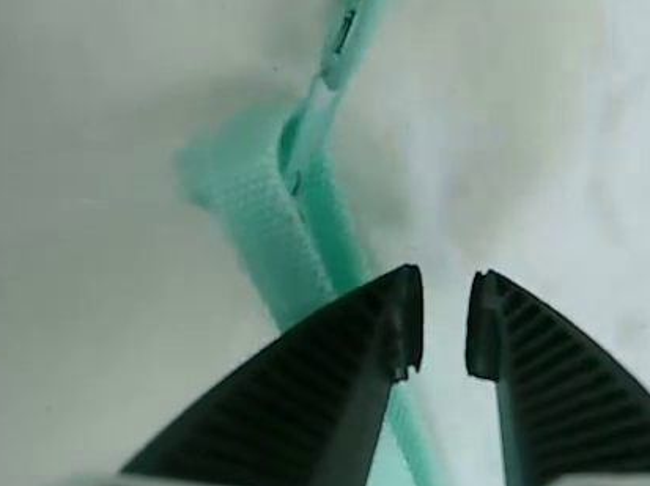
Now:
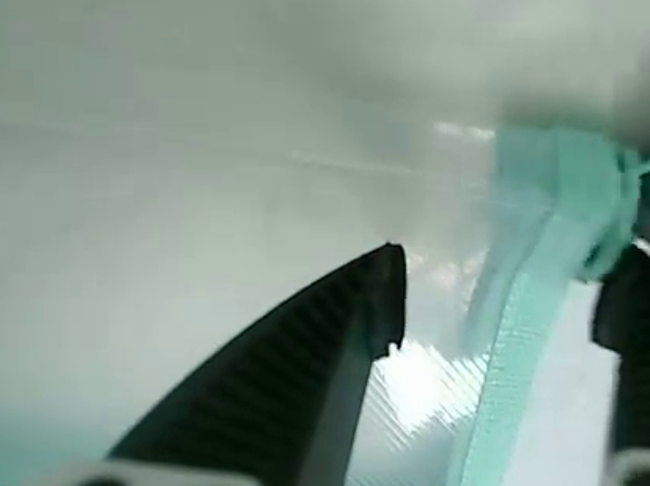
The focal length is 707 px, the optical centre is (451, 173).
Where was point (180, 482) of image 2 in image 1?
on the gripper
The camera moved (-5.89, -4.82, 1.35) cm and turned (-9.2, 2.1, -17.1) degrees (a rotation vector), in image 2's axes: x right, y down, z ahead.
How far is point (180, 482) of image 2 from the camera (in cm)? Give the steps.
In image 1: it moves with the camera, so can't triangulate
Depth ~ 7.8 cm
